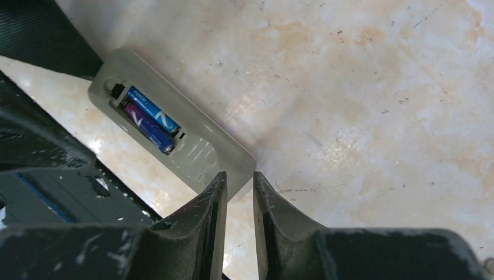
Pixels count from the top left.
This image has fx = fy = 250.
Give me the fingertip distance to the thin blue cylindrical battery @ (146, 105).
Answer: Around 0.083 m to the thin blue cylindrical battery @ (146, 105).
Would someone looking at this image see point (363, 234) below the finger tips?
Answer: Yes.
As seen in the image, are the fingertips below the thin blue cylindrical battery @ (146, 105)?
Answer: Yes.
